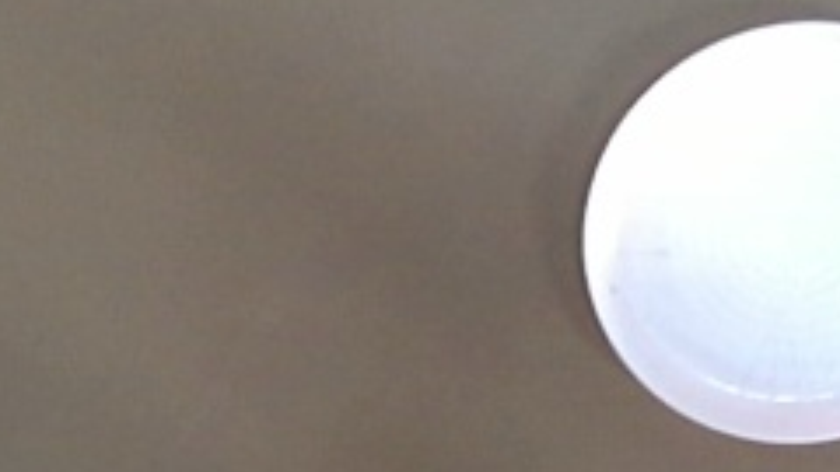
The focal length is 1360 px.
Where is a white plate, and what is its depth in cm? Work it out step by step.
Pixel: (806, 232)
Edges: (803, 22), (803, 442)
Span in the image = 442 - 22 = 420 px
Real span ≈ 18.6 cm
Distance from the camera = focal length × real span / span in the image = 1360 × 18.6 / 420 = 60.2 cm
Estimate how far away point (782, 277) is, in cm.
60.2
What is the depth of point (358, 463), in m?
0.66
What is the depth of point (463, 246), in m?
0.62
